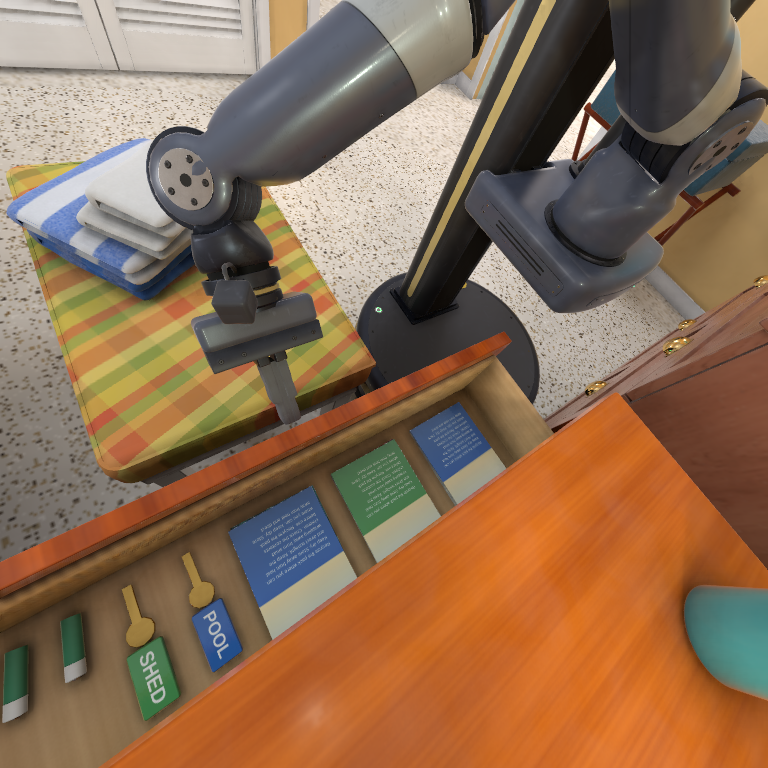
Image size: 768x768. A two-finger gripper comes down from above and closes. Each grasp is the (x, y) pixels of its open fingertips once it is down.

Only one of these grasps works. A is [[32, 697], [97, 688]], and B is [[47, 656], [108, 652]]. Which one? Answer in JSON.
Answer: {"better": "B", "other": "slips"}

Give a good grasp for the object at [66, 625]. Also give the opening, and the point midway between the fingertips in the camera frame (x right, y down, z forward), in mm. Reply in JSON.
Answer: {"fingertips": [[51, 657], [101, 635]], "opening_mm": 36, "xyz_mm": [-278, 238, 299]}

